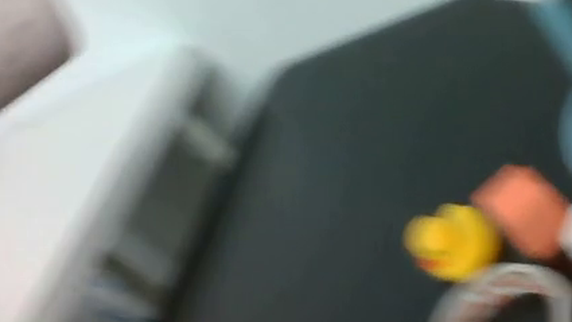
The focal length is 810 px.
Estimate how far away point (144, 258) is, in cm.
84.6
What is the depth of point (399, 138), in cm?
61.4
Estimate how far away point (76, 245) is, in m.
0.814
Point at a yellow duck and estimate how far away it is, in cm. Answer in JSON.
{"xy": [454, 243], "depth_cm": 46.2}
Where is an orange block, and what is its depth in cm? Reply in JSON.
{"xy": [525, 206], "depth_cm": 42.8}
